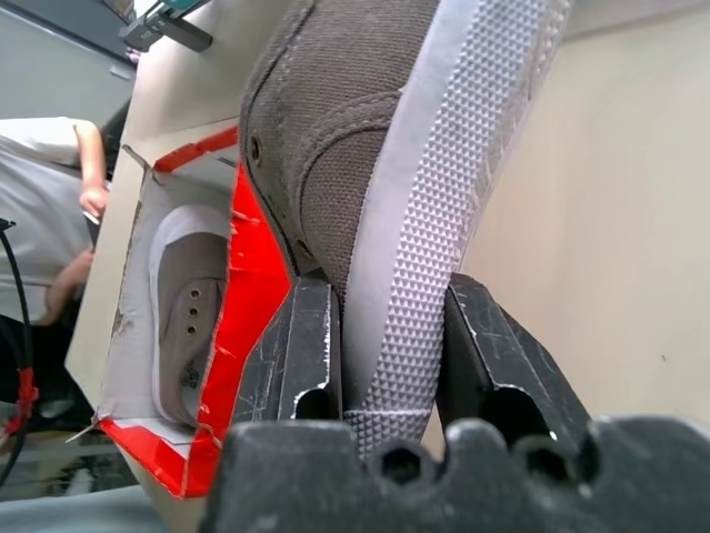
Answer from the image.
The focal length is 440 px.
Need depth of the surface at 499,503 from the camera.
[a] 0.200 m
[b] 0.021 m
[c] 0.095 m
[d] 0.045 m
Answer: d
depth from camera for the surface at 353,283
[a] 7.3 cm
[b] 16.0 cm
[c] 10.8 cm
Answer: a
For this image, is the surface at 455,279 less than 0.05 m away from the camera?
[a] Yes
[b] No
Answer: b
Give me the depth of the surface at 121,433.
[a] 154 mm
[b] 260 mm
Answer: b
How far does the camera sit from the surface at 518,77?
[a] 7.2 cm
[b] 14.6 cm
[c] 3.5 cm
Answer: a
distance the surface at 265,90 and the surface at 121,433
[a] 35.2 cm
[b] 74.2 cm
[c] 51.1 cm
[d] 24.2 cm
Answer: d
